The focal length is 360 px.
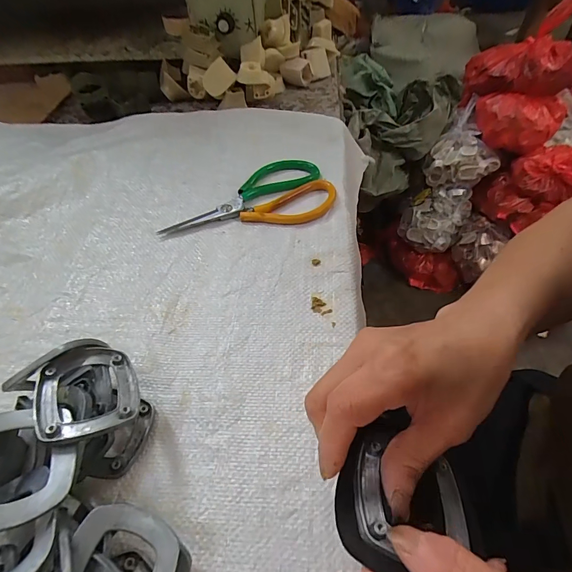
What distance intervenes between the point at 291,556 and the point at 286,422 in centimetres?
7.7

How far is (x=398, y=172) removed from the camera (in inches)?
44.25

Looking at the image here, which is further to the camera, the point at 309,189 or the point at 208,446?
the point at 309,189

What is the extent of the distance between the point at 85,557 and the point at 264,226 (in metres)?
0.30

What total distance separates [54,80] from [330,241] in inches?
23.27

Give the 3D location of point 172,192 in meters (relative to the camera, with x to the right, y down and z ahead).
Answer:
(-0.134, -0.111, 0.431)

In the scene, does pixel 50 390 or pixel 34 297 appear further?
pixel 34 297

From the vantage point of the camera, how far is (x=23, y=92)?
0.61 m

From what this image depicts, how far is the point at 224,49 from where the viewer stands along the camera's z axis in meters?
0.56

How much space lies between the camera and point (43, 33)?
2.087ft

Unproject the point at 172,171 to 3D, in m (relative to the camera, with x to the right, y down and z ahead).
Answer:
(-0.143, -0.144, 0.457)

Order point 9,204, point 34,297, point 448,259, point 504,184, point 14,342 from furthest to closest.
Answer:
point 448,259 → point 504,184 → point 9,204 → point 34,297 → point 14,342

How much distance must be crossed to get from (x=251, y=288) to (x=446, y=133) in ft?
3.36

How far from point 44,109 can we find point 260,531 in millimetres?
691

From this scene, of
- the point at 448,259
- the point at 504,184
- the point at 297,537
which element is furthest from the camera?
the point at 448,259

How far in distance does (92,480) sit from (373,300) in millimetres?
1014

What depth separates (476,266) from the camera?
107.9 cm

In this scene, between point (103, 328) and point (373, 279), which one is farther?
point (373, 279)

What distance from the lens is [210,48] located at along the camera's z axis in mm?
548

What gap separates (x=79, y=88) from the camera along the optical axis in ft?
1.80

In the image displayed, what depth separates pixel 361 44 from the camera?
1.51m

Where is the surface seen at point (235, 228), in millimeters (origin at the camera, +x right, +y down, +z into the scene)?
(-54, -61, 386)

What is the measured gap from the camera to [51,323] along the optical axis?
323 mm
